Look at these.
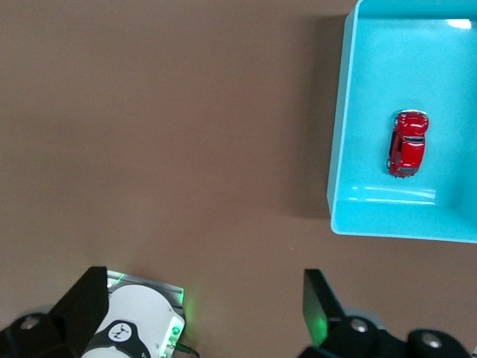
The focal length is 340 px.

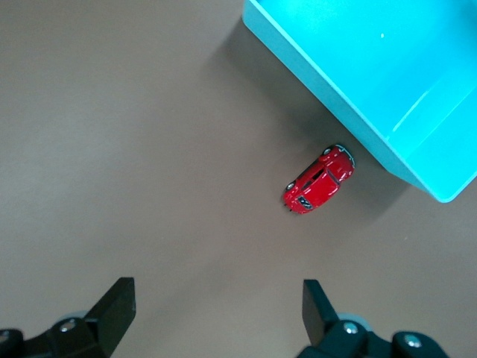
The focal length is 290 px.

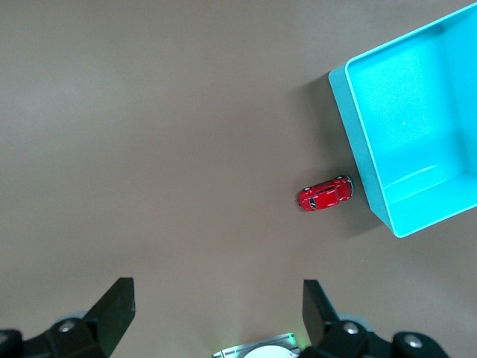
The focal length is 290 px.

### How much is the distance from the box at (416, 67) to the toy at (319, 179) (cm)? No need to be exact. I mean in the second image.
About 21cm.

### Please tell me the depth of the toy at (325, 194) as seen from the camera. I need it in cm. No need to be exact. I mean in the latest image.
The toy at (325, 194) sits about 55cm away.

